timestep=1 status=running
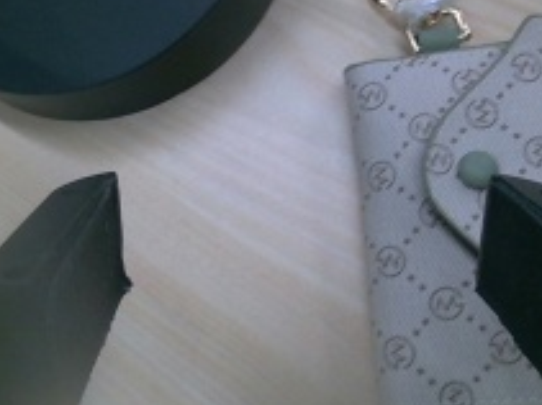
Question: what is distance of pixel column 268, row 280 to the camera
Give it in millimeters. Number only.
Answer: 178

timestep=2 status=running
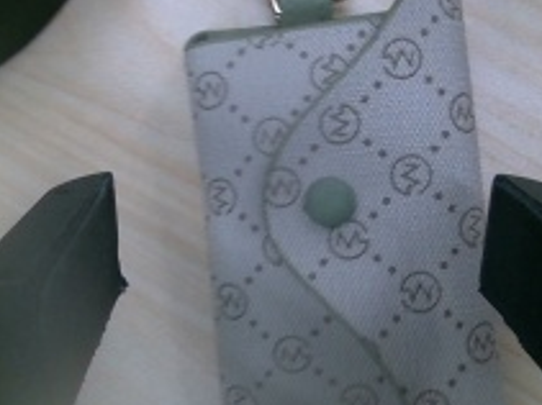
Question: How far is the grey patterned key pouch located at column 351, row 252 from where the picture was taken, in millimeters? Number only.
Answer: 115

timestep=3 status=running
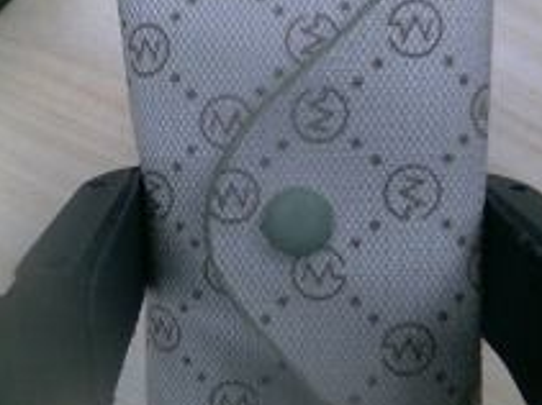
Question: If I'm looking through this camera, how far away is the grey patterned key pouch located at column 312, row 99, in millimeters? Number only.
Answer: 80

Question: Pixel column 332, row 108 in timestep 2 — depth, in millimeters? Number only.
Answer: 114

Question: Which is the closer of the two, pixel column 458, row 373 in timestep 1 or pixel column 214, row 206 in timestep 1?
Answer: pixel column 458, row 373 in timestep 1

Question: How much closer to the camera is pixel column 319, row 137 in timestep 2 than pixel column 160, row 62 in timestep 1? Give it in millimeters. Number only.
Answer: 54

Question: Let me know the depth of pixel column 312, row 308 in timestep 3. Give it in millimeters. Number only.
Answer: 86

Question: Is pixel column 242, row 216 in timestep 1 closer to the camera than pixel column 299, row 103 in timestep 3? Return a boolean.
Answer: false

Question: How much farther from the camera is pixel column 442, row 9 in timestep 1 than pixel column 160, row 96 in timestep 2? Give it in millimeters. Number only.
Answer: 32

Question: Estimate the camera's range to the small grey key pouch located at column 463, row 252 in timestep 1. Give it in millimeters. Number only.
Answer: 150

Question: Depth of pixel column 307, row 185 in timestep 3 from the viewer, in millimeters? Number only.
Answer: 83

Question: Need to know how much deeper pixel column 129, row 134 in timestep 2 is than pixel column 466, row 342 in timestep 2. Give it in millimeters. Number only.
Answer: 30

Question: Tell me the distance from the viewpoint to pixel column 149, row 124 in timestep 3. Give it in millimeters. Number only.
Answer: 87

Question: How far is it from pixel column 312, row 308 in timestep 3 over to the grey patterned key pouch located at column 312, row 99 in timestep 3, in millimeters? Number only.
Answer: 32

